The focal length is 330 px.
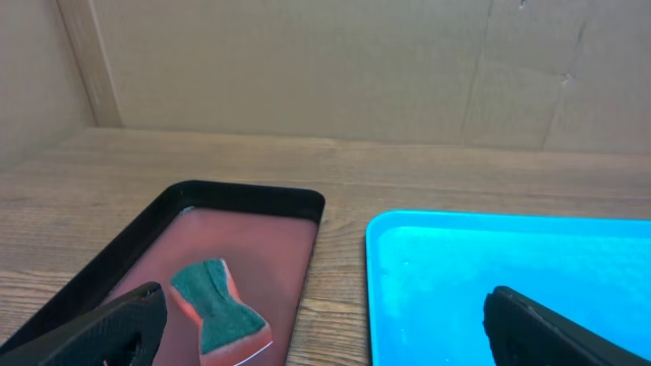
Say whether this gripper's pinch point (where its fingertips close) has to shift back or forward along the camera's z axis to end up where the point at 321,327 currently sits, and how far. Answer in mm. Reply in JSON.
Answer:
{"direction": "forward", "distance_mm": 179}

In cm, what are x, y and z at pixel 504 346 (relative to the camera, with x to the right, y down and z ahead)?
(4.7, 4.3, 8.7)

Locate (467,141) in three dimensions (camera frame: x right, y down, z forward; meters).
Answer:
(0.257, -0.078, 0.604)

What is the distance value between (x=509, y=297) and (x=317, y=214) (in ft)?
1.002

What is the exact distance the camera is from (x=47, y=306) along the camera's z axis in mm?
239

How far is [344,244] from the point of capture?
36.6cm

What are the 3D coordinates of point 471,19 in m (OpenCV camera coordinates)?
(0.226, -0.258, 0.514)

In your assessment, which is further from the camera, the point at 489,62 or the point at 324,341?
the point at 489,62

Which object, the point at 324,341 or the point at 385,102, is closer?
the point at 324,341

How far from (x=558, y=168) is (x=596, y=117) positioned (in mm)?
127

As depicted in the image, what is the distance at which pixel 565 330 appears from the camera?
6.7 centimetres

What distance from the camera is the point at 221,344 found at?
0.748 feet

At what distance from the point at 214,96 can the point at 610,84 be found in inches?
26.85

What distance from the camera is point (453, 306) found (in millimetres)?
292

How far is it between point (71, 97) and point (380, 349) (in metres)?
0.731

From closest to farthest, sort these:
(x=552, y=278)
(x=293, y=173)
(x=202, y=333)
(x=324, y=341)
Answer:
(x=202, y=333)
(x=324, y=341)
(x=552, y=278)
(x=293, y=173)

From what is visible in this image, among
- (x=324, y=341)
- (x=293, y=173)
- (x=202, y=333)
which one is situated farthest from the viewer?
(x=293, y=173)

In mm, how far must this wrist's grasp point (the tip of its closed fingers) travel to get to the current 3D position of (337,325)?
200

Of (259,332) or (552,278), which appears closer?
(259,332)

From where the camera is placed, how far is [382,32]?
537mm

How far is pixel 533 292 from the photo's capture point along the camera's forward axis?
0.305 m

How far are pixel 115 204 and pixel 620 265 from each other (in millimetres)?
588

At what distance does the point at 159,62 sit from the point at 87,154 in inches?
8.09

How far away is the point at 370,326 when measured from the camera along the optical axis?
260 millimetres

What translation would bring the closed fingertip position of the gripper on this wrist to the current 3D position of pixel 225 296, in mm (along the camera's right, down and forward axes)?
(-81, 56, 169)

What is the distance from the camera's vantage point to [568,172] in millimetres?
517

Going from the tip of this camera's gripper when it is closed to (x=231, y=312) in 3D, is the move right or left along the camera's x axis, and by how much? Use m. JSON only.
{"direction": "left", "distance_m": 0.072}
